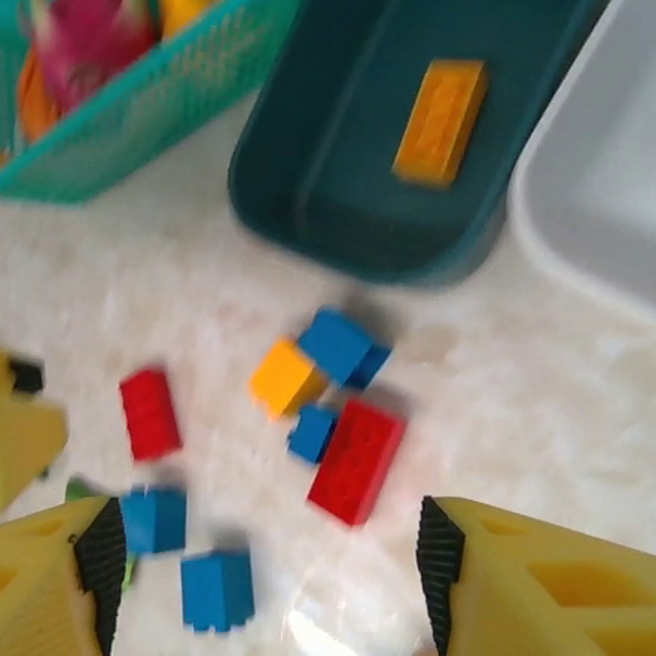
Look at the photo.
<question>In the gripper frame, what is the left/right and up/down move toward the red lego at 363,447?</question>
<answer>right by 5.2 centimetres, down by 13.9 centimetres</answer>
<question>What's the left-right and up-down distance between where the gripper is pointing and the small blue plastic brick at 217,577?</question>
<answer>left by 3.0 centimetres, down by 22.2 centimetres</answer>
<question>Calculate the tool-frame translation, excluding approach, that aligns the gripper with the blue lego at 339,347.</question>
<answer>right by 4.0 centimetres, down by 9.4 centimetres</answer>
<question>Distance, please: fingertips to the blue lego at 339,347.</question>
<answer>24.4 centimetres</answer>
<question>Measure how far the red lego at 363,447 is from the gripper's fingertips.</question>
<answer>24.0 centimetres</answer>
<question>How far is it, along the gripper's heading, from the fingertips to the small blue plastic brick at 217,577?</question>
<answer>17.1 centimetres</answer>
